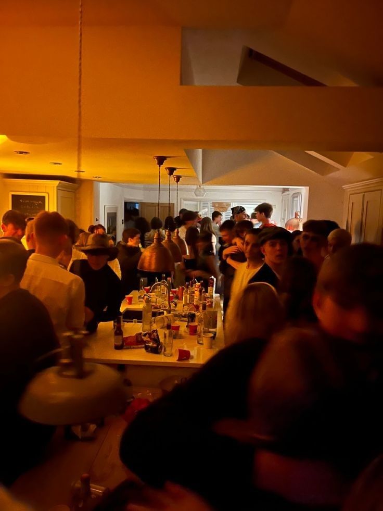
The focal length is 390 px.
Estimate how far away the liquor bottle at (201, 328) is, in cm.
346.3
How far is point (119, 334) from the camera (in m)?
3.049
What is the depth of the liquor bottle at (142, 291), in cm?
472.3
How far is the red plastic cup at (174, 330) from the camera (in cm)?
348.2
